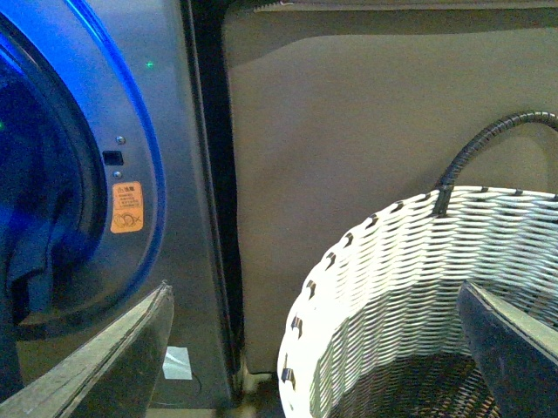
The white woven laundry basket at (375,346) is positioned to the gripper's right.
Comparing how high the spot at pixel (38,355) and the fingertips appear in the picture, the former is lower.
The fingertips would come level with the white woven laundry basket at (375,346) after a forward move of 19.9 centimetres.
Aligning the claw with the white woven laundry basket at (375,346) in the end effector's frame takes 10.4 centimetres right and 27.0 centimetres down.
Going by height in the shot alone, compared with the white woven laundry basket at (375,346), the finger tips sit higher.
